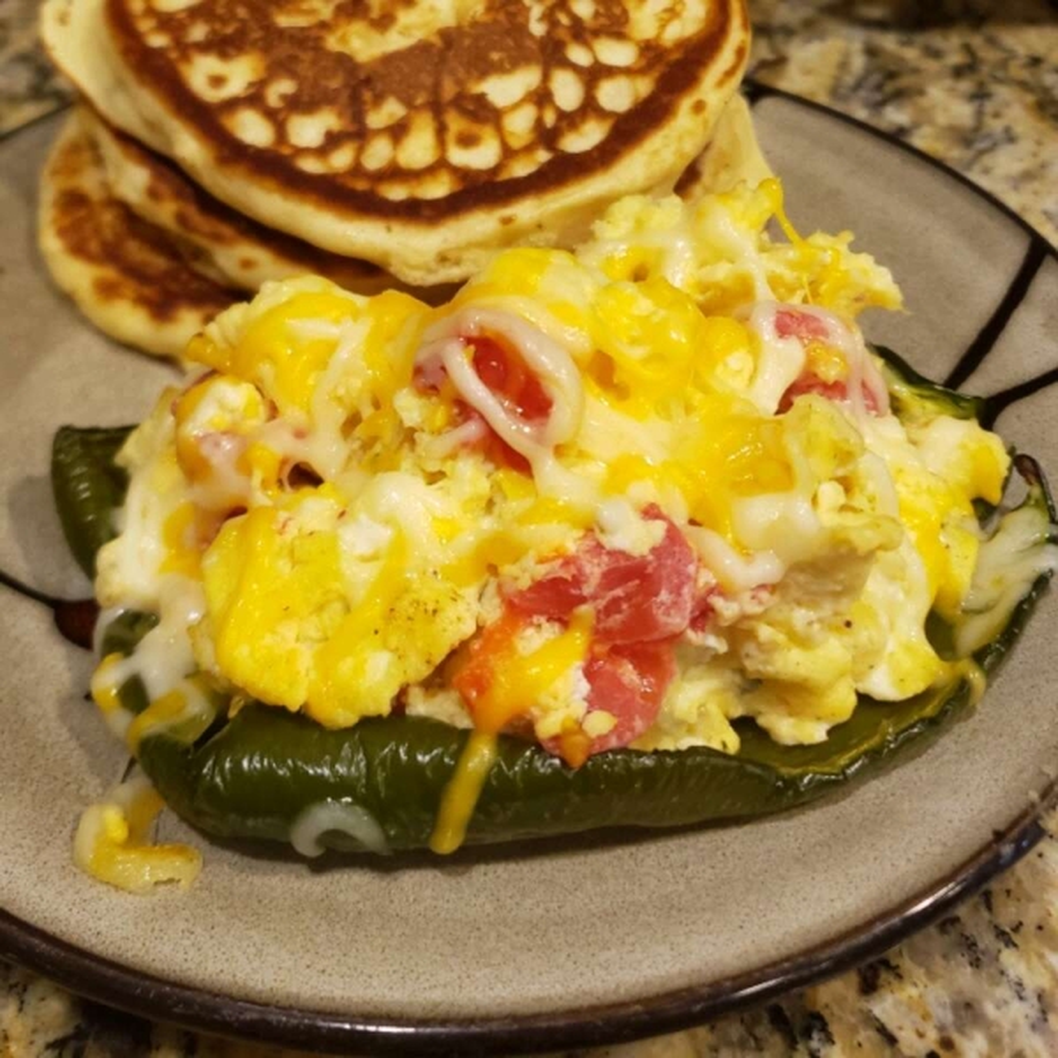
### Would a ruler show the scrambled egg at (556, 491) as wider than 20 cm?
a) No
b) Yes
a

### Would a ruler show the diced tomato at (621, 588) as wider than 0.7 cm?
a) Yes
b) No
a

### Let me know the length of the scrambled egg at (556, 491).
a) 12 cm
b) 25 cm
a

